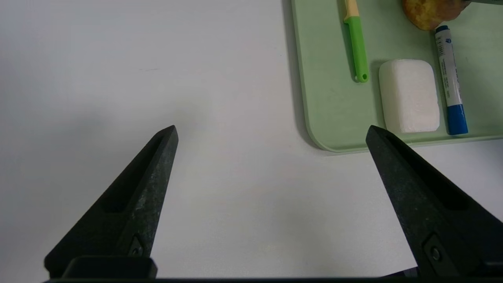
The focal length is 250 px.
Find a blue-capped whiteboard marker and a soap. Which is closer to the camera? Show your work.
Blue-capped whiteboard marker: at (456, 120), depth ≈ 32.1 cm
Soap: at (407, 85), depth ≈ 28.5 cm
Comparison: 28.5 < 32.1
Answer: soap
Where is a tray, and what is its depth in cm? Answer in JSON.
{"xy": [343, 108], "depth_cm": 28.9}
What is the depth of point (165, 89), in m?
0.240
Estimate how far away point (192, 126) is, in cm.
24.3
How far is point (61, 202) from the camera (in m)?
0.207
